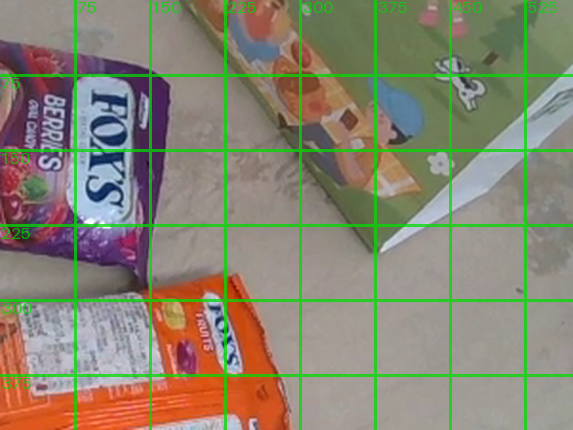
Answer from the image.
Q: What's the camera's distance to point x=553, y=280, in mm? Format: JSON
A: {"value_mm": 486}
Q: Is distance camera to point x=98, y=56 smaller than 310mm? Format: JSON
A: {"value": false}
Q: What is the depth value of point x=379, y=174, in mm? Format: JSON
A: {"value_mm": 398}
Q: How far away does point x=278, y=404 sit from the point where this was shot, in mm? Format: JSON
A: {"value_mm": 356}
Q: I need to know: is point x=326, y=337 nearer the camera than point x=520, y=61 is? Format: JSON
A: {"value": false}
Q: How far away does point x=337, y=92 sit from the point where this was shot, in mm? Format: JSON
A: {"value_mm": 391}
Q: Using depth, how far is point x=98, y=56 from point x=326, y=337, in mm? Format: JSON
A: {"value_mm": 209}
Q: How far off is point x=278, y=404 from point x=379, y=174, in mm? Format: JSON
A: {"value_mm": 131}
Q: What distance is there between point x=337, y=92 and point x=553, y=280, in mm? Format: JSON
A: {"value_mm": 202}
